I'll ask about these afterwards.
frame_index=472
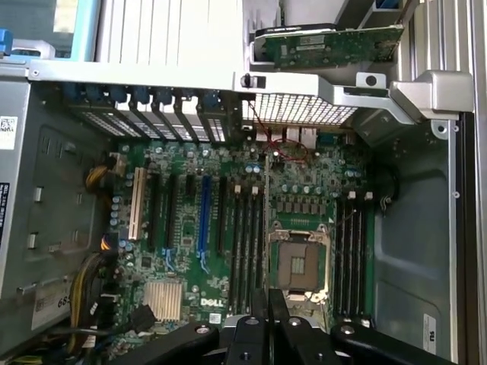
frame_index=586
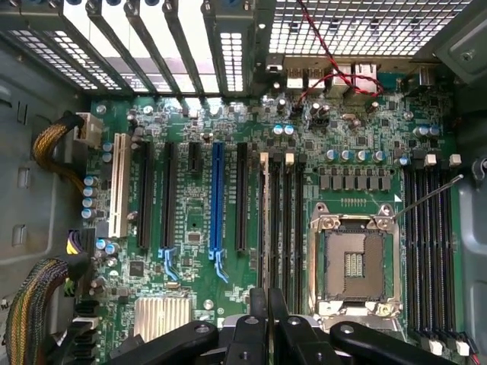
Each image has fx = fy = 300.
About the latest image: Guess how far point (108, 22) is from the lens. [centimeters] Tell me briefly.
I'd say 16.6 cm.

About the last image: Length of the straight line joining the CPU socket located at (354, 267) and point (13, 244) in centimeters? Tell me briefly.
Around 25.0 cm, point to point.

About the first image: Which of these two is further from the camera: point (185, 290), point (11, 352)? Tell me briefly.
Point (185, 290).

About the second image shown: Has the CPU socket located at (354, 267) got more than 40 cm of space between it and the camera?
No.

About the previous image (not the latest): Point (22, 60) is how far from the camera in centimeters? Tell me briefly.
I'd say 23.3 cm.

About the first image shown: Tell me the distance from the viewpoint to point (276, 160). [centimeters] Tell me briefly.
About 37.3 cm.

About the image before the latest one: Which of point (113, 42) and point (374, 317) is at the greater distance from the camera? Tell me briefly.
Point (113, 42) is the farther one.

